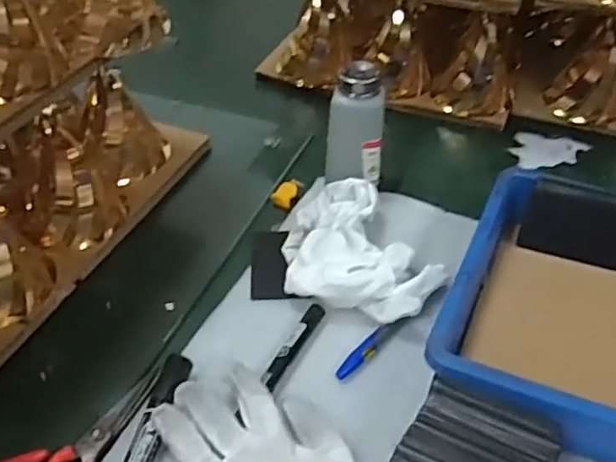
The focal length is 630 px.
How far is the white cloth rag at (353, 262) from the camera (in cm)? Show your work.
Opposite edges: (308, 202), (413, 316)
True size ~ 13.5 cm
Size in the image = sqrt((413 - 308)**2 + (316 - 202)**2) = 155 px
Depth = focal length * true size / size in the image = 630 * 13.5 / 155 = 54.9 cm
